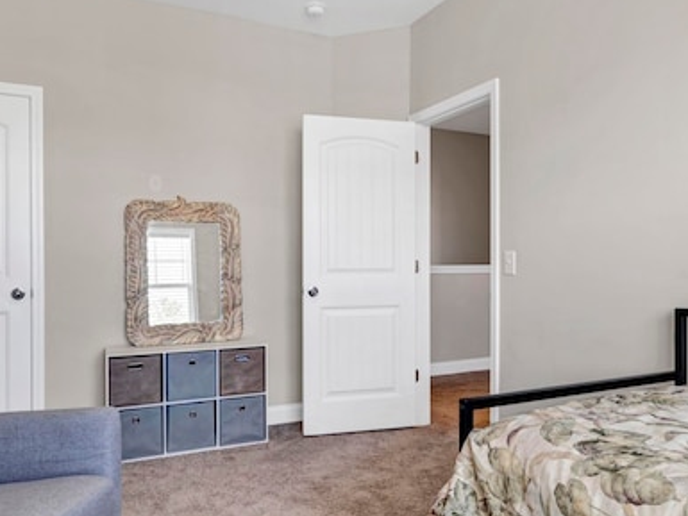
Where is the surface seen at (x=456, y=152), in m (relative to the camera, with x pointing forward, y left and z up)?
(5.60, -1.15, 1.07)

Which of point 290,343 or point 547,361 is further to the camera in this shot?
point 290,343

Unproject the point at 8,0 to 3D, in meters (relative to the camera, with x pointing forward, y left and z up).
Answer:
(3.06, 1.81, 1.39)

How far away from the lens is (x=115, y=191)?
3.27 metres

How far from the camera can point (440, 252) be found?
5476 millimetres

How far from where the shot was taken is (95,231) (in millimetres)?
3214

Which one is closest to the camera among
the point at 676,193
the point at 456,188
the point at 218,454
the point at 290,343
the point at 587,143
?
the point at 676,193

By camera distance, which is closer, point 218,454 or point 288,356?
point 218,454

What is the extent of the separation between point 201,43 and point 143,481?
8.47 ft

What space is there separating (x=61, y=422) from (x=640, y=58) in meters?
2.39

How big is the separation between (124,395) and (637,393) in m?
2.51

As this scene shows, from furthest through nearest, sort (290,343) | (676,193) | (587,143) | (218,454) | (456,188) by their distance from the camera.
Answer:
(456,188) > (290,343) > (218,454) > (587,143) > (676,193)

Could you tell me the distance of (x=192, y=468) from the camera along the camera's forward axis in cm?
286

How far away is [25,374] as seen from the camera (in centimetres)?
302

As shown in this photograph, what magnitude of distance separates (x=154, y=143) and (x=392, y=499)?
7.96 ft

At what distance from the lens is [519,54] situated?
273 cm

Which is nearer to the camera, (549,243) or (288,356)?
(549,243)

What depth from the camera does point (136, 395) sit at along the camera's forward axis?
119 inches

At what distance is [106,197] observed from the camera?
3.25m

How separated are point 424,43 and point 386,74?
0.33 metres

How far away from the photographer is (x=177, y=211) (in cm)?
337

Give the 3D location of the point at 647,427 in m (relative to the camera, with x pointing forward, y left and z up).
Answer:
(1.30, -0.74, -0.41)

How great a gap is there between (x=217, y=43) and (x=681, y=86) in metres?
2.68
